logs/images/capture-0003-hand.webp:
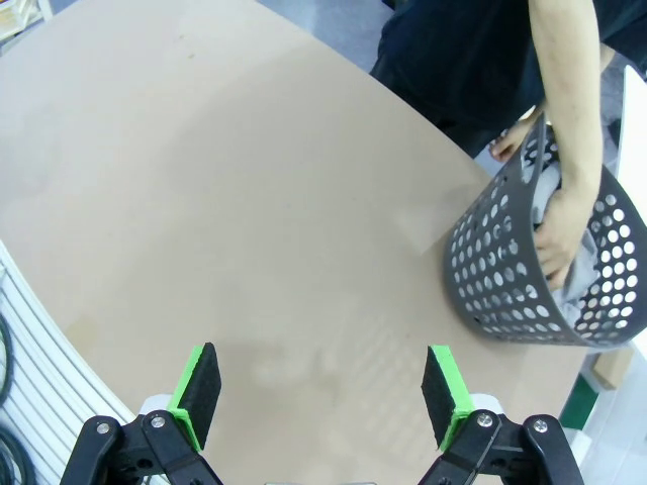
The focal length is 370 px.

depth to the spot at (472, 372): 18 inches
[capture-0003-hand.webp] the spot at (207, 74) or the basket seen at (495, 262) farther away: The spot at (207, 74)
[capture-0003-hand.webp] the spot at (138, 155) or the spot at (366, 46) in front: The spot at (138, 155)
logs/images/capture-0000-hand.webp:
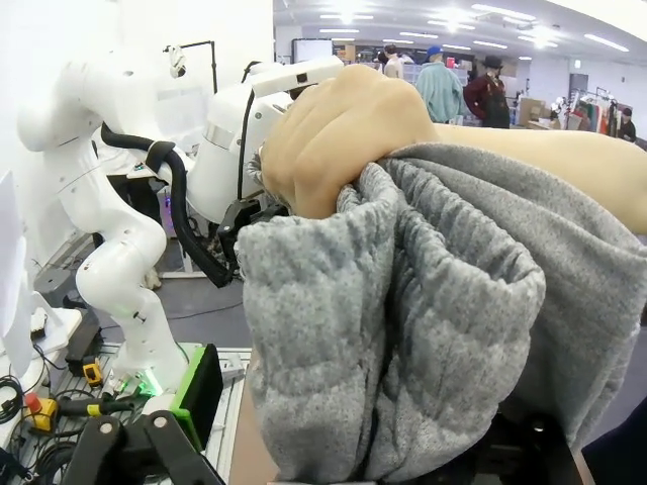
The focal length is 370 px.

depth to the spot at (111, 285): 23 inches
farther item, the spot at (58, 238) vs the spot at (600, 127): The spot at (600, 127)
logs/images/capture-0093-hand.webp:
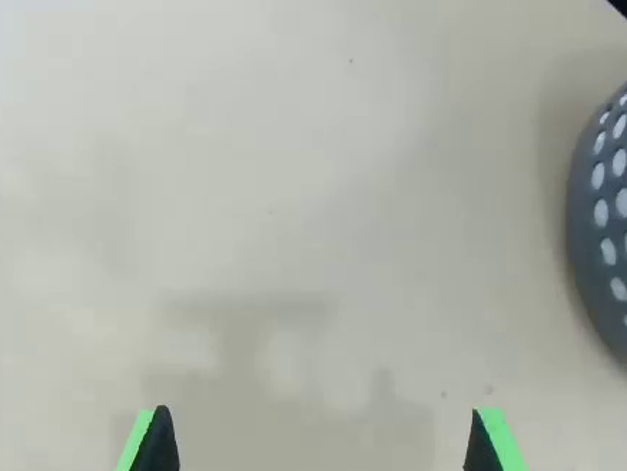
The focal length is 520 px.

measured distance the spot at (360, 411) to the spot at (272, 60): 7 inches
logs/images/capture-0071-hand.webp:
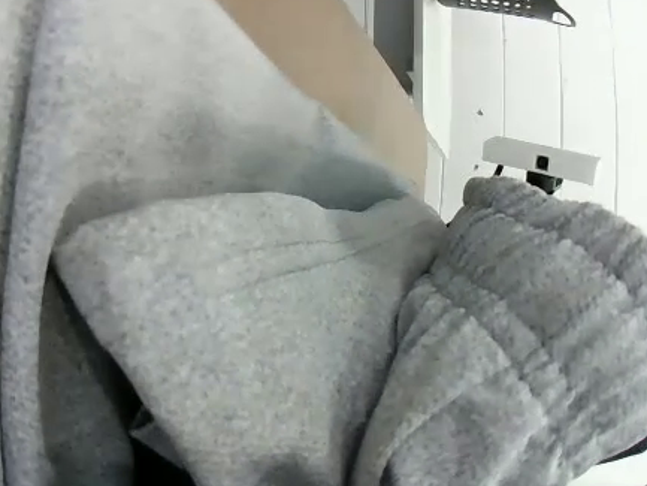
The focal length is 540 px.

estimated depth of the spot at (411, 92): 30 inches
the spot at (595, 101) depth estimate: 60 inches
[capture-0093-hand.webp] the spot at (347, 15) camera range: 11 inches
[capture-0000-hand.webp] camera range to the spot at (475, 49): 210 inches
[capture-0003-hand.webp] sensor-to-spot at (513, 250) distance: 12 inches
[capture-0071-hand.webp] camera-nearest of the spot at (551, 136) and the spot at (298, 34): The spot at (298, 34)
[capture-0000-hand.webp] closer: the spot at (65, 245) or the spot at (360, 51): The spot at (65, 245)
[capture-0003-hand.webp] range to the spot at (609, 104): 86 inches
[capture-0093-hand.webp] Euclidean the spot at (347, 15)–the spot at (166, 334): 8 inches
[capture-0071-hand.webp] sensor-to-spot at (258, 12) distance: 8 inches
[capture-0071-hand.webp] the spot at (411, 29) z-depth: 30 inches
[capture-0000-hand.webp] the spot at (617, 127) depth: 140 inches
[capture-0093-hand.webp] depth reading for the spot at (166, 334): 9 inches
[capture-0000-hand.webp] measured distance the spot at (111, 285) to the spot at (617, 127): 217 inches
